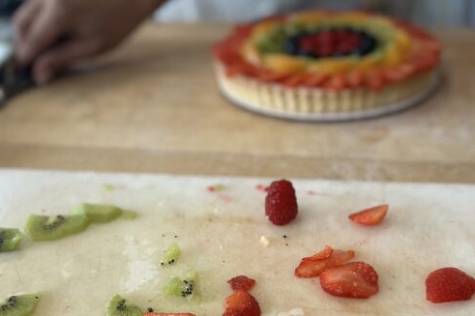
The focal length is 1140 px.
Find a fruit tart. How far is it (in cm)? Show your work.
Pixel: (326, 64)
Endpoints: (216, 66), (437, 64)
Apparent size = sqrt((437 - 216)^2 + (66 - 64)^2) = 221 px
True size: about 24.3 cm
Distance from the camera = focal length * true size / apparent size = 1140 * 24.3 / 221 = 125.3 cm
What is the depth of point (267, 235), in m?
1.015
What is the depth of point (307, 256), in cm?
98.9
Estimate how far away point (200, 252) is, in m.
1.000
